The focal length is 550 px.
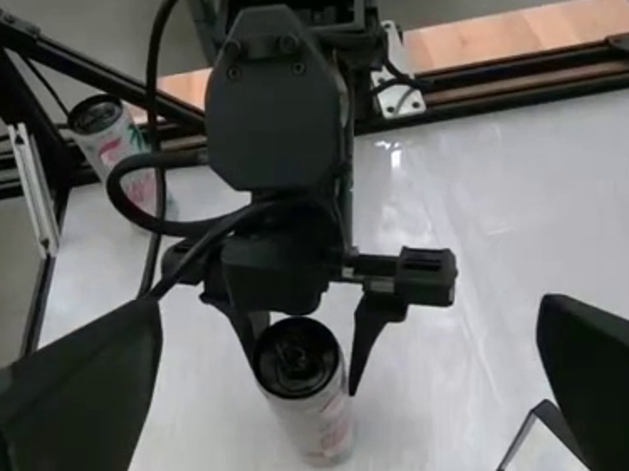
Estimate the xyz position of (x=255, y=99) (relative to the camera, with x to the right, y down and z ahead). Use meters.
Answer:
(-0.025, -0.058, 0.234)

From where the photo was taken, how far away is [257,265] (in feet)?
0.894

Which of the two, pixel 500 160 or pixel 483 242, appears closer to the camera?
pixel 483 242

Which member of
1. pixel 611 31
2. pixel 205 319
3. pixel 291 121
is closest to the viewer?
pixel 291 121

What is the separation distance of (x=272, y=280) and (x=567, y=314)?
18.4 centimetres

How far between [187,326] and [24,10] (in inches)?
104.58

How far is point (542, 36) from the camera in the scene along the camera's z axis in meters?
0.724

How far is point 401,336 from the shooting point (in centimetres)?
50.4

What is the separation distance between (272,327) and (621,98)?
1.747 feet

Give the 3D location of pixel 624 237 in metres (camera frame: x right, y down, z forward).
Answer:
(0.297, 0.002, 0.536)

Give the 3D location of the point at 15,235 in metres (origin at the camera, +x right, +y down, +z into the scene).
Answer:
(-1.009, 0.000, 1.819)

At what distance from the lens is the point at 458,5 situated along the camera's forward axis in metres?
2.249

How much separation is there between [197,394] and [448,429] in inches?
8.69

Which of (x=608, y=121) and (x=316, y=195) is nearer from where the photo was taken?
(x=316, y=195)

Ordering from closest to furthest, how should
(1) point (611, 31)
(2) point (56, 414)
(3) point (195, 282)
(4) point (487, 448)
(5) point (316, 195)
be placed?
(2) point (56, 414)
(5) point (316, 195)
(3) point (195, 282)
(4) point (487, 448)
(1) point (611, 31)

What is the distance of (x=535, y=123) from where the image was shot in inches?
25.24

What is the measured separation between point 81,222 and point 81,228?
1.2cm

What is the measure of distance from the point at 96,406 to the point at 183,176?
613mm

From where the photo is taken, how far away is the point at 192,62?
6.706 feet

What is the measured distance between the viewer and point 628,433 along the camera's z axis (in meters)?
0.087

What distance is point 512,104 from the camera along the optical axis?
25.95 inches

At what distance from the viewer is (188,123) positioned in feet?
2.137

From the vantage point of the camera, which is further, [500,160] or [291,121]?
[500,160]
